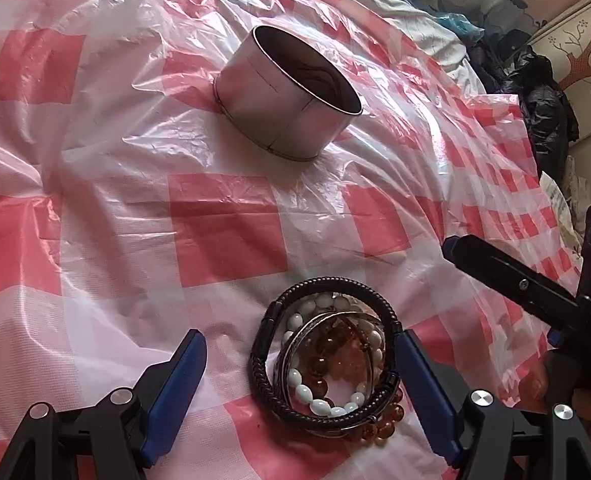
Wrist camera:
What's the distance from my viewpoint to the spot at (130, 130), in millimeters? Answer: About 136 mm.
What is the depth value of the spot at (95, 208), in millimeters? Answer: About 119 mm.
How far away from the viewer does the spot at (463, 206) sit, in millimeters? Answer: About 341 mm.
